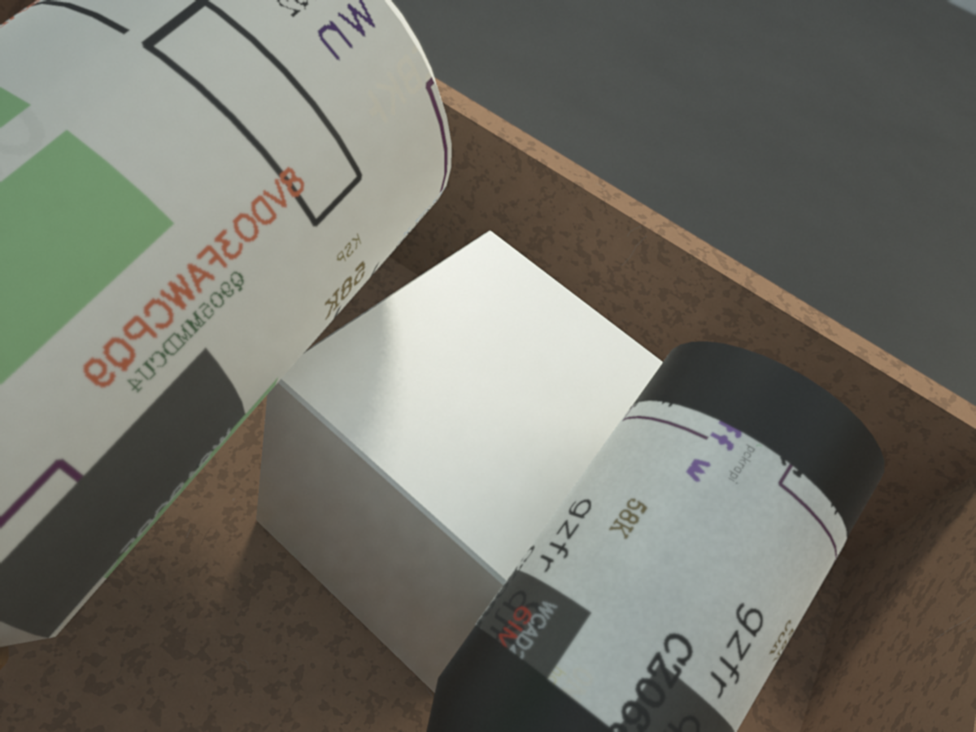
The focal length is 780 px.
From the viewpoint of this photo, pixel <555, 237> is 25.4 cm away.
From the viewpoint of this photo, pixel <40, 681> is 18.3 cm away.
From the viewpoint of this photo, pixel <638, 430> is 14.1 cm away.
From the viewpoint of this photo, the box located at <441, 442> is 16.9 cm away.
